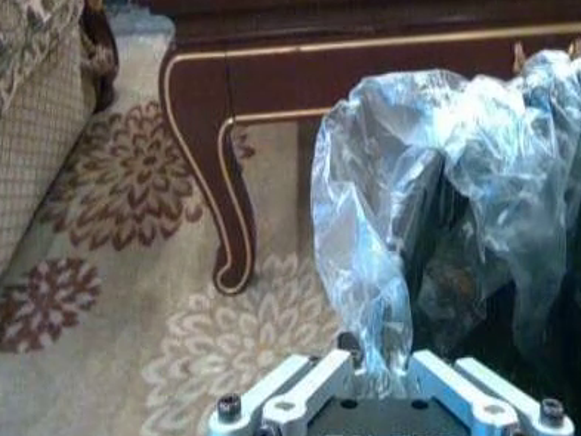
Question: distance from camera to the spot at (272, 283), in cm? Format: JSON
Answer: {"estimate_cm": 106.9}

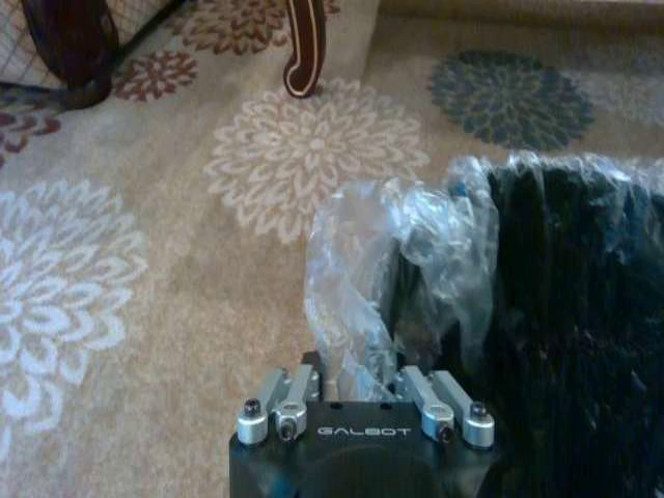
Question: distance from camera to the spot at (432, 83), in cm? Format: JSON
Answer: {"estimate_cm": 83.8}

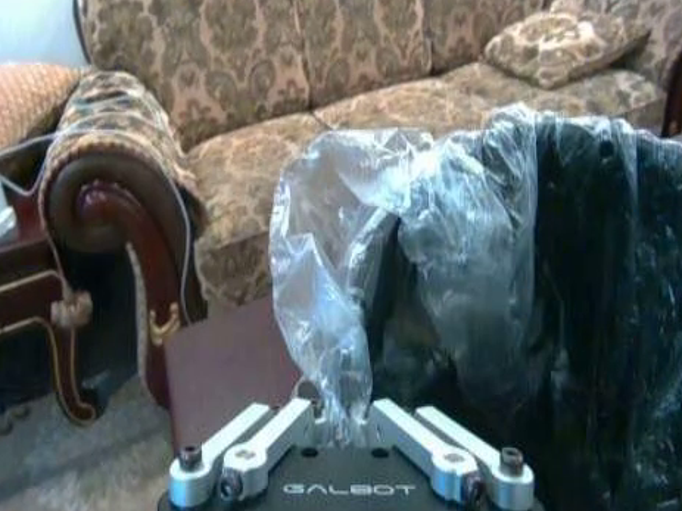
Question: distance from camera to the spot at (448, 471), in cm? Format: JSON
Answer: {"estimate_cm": 12.0}

